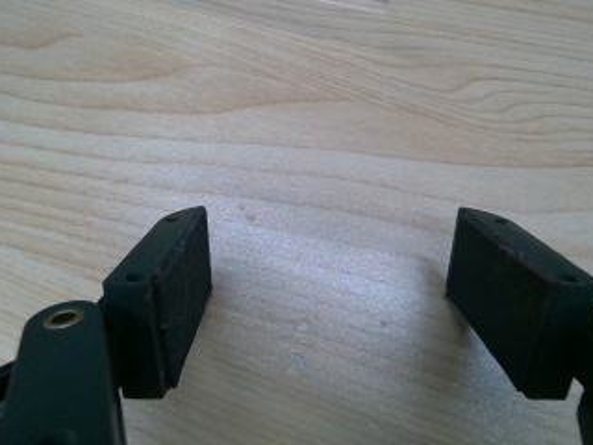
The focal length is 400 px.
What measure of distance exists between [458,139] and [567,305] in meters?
0.080

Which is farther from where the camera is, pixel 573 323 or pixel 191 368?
pixel 191 368

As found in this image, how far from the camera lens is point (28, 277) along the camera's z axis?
106 mm

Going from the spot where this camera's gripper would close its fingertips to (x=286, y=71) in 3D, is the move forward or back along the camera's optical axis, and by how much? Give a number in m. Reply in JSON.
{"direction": "forward", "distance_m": 0.031}

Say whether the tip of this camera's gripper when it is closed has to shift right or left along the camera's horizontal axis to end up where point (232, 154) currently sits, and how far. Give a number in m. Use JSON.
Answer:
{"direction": "left", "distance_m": 0.029}

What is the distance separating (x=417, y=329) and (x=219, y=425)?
0.052m

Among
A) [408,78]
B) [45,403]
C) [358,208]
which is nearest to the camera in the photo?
[45,403]

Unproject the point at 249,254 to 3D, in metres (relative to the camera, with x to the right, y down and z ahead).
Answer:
(-0.013, 0.009, 0.109)

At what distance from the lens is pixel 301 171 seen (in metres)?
0.122

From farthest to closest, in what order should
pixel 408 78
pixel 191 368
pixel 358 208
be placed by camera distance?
pixel 408 78, pixel 358 208, pixel 191 368

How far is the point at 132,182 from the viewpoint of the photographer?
0.396 ft

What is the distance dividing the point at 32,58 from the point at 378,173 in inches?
5.25

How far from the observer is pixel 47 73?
14.4cm

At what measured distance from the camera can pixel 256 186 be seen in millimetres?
120

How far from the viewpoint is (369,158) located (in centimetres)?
12.5

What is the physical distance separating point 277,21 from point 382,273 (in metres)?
0.110

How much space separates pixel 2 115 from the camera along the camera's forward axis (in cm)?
13.4

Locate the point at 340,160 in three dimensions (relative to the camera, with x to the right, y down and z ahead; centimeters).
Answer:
(1.4, -1.9, 12.4)

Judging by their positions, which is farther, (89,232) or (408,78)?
(408,78)

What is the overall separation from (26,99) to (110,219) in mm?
62

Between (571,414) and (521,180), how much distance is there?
6.5 cm

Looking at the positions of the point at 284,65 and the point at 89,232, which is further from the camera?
the point at 284,65

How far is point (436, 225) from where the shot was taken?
4.46 inches

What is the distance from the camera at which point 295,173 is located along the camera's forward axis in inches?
4.81

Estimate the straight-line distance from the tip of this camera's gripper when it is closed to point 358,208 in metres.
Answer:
0.014

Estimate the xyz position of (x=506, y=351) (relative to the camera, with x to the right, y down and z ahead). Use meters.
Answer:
(0.036, 0.022, 0.069)

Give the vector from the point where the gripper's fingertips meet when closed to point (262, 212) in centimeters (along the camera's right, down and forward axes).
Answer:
(-1.9, -0.9, 0.3)
